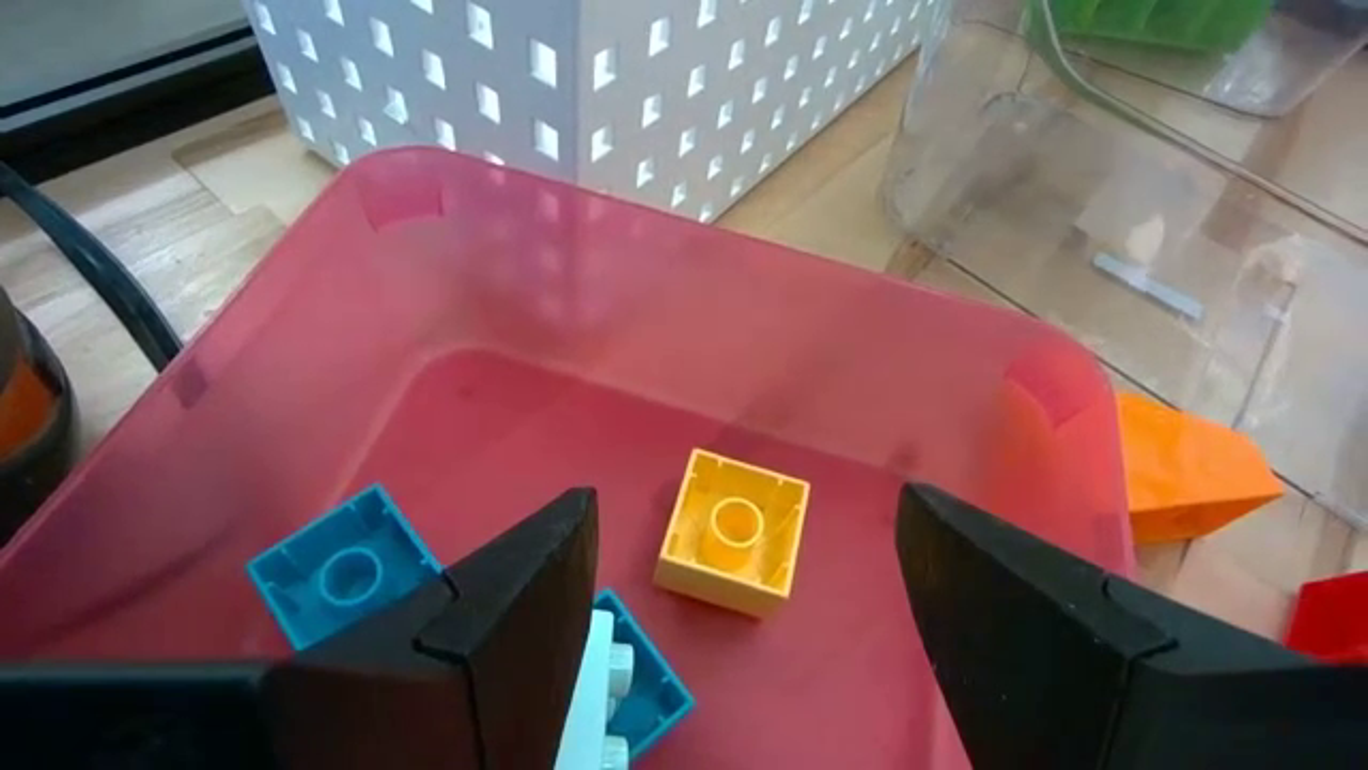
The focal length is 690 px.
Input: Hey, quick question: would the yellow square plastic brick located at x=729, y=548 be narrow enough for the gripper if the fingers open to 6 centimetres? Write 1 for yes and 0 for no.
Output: 1
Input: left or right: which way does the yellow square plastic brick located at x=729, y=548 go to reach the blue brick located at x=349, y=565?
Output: Left.
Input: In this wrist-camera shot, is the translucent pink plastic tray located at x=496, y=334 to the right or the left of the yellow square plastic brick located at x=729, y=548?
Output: Left.
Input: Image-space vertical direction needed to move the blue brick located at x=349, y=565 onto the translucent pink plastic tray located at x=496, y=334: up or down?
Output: Up.
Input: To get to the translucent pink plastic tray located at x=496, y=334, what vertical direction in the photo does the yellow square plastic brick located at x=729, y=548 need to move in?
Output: Up.
